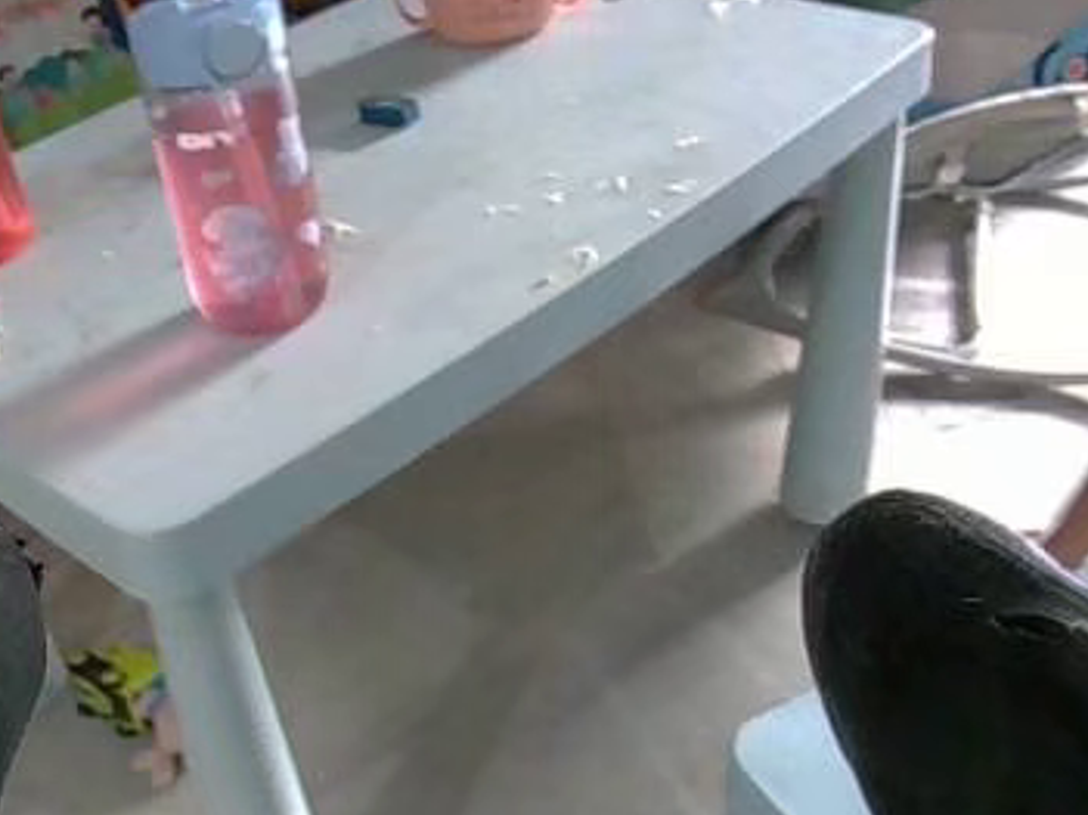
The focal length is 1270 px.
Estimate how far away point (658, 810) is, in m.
0.96
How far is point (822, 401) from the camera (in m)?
1.06
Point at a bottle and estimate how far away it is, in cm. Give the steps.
Position in the image: (209, 44)
Endpoints: (153, 122), (290, 80)
Size in pixels = √((290 − 153)² + (122 − 80)²) = 143 px
Actual size ≈ 7.3 cm
Depth = focal length × actual size ÷ size in pixels = 1270 × 7.3 ÷ 143 = 64.8 cm
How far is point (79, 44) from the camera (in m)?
1.26
